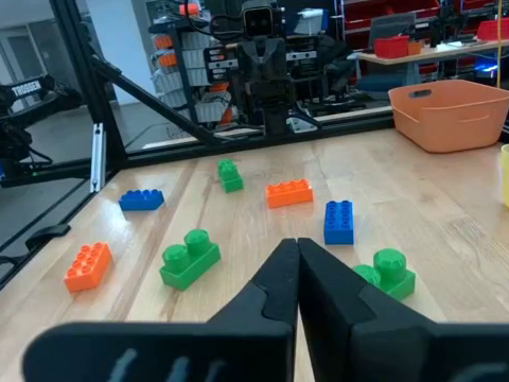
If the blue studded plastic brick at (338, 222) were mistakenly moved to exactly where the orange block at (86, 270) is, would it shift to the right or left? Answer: left
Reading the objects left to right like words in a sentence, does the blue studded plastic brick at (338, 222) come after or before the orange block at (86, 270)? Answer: after
